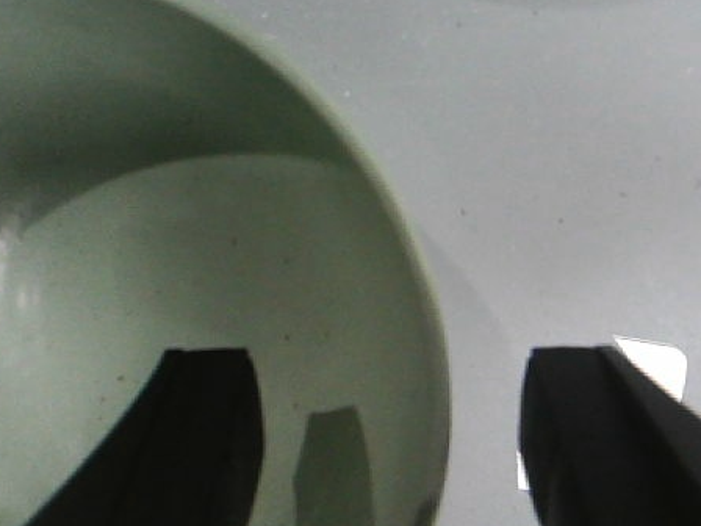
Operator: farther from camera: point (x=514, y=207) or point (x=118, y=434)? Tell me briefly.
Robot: Point (x=514, y=207), I'd say.
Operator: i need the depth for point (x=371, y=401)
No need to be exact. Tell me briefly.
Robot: Somewhere near 0.16m.
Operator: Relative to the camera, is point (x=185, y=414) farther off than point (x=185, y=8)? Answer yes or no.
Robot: No.
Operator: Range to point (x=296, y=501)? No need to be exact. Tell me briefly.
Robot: Estimated at 0.16m.
